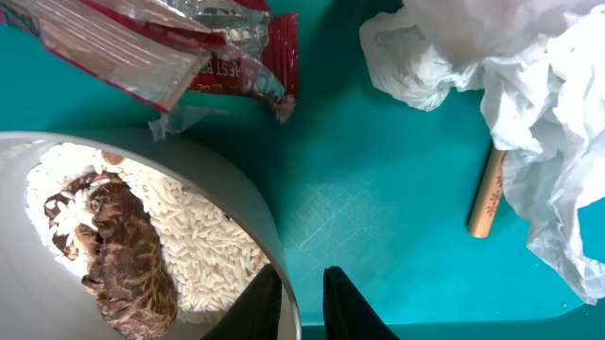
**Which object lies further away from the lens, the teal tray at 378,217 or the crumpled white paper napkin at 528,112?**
The teal tray is more distant.

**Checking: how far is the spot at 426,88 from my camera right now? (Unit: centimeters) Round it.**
The depth is 9 centimeters.

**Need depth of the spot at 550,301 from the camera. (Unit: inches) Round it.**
Around 6 inches.

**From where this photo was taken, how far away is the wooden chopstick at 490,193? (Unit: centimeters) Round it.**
I'd say 12 centimeters.

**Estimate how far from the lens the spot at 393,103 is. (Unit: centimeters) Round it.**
Approximately 11 centimeters.

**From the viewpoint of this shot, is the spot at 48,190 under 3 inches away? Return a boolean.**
false

